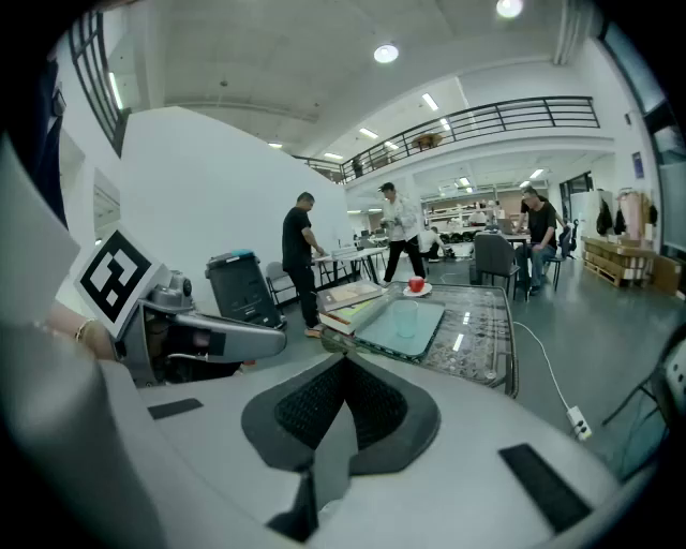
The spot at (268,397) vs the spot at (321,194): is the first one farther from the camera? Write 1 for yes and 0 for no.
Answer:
0
